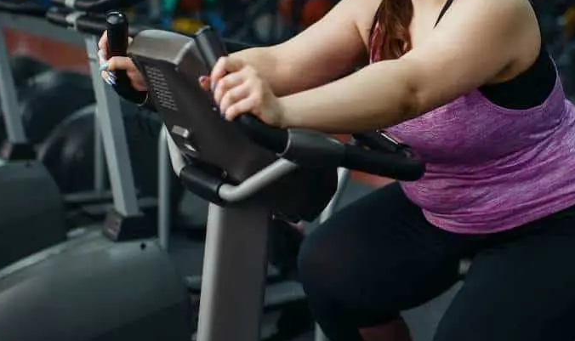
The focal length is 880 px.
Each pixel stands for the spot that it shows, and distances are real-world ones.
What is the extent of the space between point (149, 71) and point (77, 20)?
1066 millimetres

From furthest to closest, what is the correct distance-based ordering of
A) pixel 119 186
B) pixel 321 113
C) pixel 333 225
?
pixel 119 186
pixel 333 225
pixel 321 113

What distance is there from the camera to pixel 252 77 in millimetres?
1057

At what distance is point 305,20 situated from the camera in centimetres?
906

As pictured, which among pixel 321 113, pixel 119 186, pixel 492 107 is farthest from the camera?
pixel 119 186

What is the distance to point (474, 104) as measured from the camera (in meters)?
1.37

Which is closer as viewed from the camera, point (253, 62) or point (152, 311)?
point (253, 62)

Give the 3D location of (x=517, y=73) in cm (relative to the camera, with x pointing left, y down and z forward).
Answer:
(-35, -15, 134)

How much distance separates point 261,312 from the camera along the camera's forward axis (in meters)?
1.33

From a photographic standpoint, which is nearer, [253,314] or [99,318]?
[253,314]

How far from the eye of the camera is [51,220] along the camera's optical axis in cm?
265

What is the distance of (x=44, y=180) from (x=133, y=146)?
2.86ft

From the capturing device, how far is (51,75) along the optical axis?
4300 millimetres

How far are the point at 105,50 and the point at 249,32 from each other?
311 inches

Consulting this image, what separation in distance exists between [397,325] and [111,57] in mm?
754

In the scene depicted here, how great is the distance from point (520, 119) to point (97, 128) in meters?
2.43

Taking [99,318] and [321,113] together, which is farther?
[99,318]

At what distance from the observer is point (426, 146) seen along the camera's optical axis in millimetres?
1450

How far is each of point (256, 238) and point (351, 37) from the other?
494mm

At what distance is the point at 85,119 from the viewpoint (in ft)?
11.9

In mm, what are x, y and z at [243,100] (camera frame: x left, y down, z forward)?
(51, -82, 1045)

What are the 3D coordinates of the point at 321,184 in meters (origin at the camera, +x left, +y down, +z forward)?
(-0.05, 0.02, 1.29)

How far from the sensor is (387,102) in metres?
1.17
